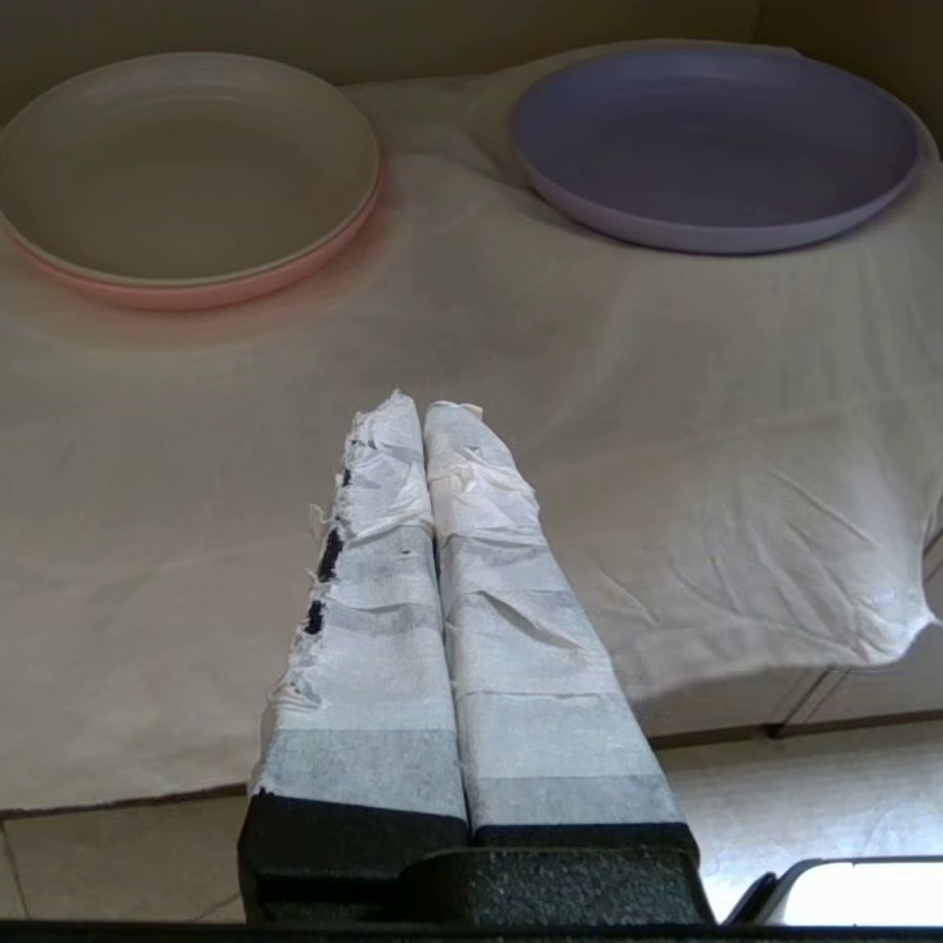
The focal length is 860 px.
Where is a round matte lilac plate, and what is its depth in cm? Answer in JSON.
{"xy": [706, 148], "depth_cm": 47.3}
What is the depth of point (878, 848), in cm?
69.0
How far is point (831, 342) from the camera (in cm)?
40.3
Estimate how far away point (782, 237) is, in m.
0.386
